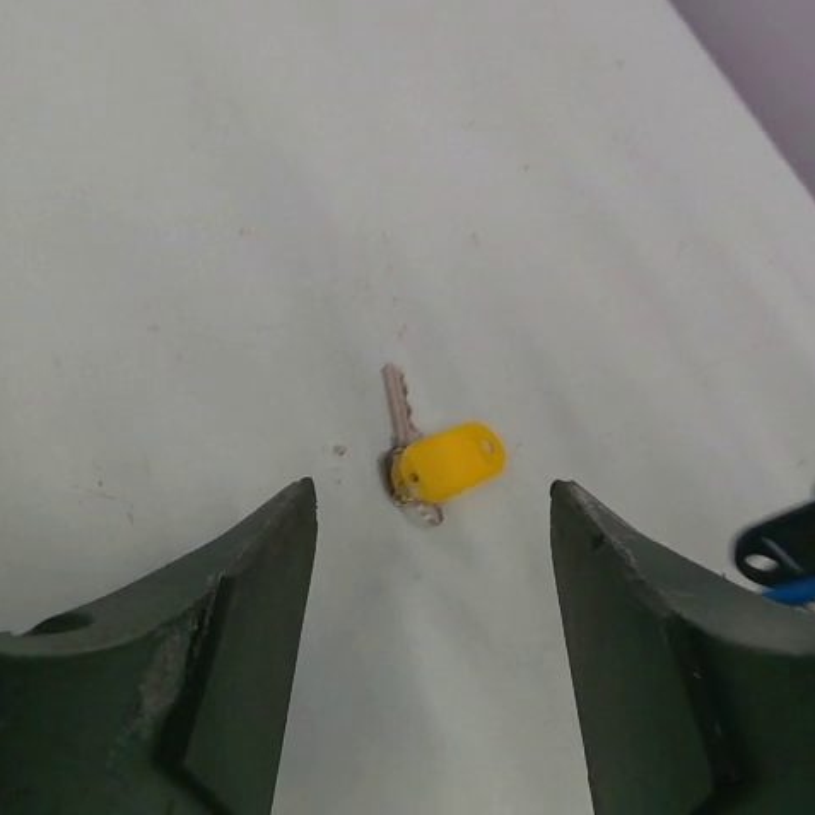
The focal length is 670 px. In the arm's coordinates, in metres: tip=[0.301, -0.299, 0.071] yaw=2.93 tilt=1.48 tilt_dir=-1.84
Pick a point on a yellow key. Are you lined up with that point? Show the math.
Yellow key: at (455, 460)
Going straight down, the gripper lands at: (321, 578)
Offset right in the image ≈ 0.040 m
Offset up in the image ≈ 0.045 m
Image right, in the arm's axes = (cos(yaw), sin(yaw)) = (cos(2.93), sin(2.93)) = (-0.978, 0.210)
Image up, in the arm's axes = (-sin(yaw), cos(yaw)) = (-0.210, -0.978)
Move = offset right * image right + offset up * image up = 0.040 * (-0.978, 0.210) + 0.045 * (-0.210, -0.978) = (-0.049, -0.036) m
Target = tip + move = (0.301, -0.299) + (-0.049, -0.036) = (0.252, -0.335) m
Distance to move = sqrt((-0.049)^2 + (-0.036)^2) = 0.061 m
Lined up (within 0.02 m)? 0.061 >= 0.02, so no
